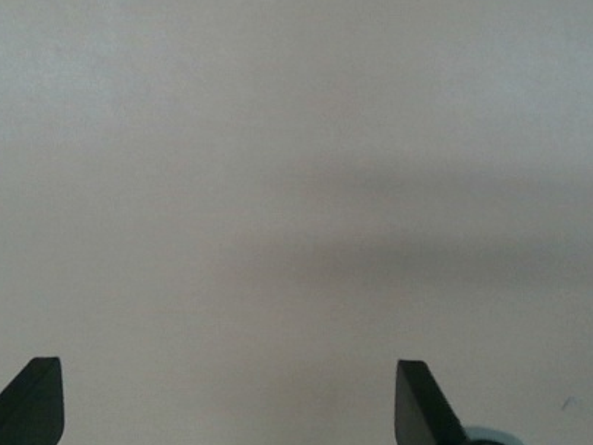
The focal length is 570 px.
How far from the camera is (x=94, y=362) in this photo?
63.7 centimetres

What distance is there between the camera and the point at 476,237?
0.66 metres

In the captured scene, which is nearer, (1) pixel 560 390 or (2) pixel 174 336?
(2) pixel 174 336

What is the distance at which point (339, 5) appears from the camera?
592 millimetres

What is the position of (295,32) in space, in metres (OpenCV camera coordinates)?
(-0.001, -0.203, 0.592)

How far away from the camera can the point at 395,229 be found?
64.5 cm

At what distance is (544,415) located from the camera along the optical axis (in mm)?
707

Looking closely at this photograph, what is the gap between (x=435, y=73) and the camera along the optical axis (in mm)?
617

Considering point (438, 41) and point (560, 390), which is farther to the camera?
point (560, 390)

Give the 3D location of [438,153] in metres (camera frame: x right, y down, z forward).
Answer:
(0.157, -0.077, 0.634)

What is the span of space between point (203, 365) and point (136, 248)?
0.506 feet

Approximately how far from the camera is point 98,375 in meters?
0.64

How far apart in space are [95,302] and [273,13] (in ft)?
1.22

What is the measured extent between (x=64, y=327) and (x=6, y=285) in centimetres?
7.9

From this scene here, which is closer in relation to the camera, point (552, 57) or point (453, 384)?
point (552, 57)

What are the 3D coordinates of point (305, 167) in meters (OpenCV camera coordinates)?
(0.010, -0.062, 0.621)

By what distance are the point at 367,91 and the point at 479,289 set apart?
263 millimetres

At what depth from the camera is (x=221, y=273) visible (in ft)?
2.08

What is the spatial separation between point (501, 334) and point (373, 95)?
1.041 ft

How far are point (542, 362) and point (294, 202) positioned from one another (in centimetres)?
35.3

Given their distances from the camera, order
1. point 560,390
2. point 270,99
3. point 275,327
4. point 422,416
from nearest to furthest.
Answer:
1. point 422,416
2. point 270,99
3. point 275,327
4. point 560,390

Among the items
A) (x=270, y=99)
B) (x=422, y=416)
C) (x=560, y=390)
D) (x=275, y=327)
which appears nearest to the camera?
(x=422, y=416)

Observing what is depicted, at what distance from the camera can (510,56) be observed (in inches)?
24.47
